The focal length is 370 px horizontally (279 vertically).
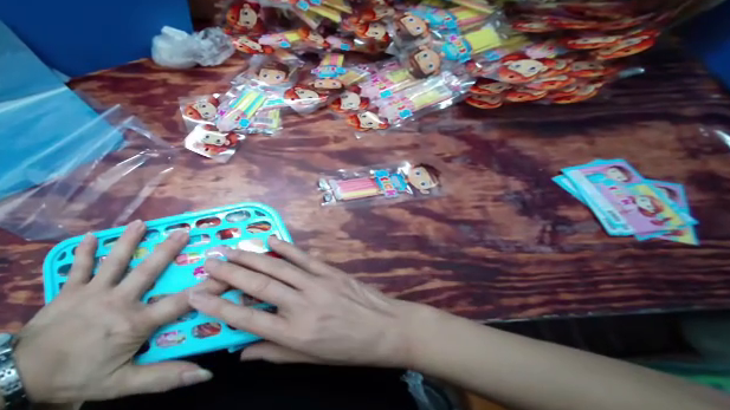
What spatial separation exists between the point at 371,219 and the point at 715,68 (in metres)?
0.600

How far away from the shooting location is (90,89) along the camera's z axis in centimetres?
43.9

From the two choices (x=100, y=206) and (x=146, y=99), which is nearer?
(x=100, y=206)

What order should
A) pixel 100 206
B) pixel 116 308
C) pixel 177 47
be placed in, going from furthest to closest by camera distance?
1. pixel 177 47
2. pixel 100 206
3. pixel 116 308

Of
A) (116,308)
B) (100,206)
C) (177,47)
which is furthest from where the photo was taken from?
(177,47)

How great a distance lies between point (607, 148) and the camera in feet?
1.923

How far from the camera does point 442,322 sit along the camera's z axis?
0.927ft

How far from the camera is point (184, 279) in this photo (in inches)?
10.80

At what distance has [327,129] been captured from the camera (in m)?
0.498

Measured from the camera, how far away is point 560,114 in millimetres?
600

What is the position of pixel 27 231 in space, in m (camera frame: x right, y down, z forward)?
(-0.372, 0.044, 0.333)

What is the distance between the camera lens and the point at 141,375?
0.219m

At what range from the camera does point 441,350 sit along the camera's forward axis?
0.272 meters

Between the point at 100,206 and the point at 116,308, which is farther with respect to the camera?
the point at 100,206

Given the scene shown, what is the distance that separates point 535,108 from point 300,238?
0.410 m

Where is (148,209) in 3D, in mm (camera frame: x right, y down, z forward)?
(-246, 9, 384)

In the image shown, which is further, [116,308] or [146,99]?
[146,99]

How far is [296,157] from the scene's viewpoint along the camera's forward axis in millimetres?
469

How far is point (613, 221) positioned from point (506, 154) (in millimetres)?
143

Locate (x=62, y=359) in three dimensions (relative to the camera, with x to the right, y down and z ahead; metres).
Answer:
(-0.183, 0.130, 0.197)

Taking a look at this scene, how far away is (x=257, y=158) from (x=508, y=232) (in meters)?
0.306

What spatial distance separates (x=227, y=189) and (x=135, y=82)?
27.5 centimetres

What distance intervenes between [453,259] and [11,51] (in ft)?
2.027
